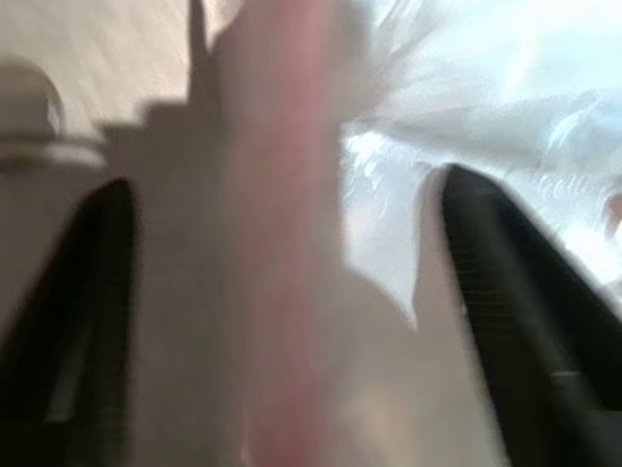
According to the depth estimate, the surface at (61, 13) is 38 centimeters from the camera.
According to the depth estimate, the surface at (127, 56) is 38 centimeters from the camera.
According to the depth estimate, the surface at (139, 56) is 38 centimeters from the camera.
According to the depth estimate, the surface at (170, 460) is 40 centimeters from the camera.
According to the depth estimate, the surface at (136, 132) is 38 centimeters from the camera.
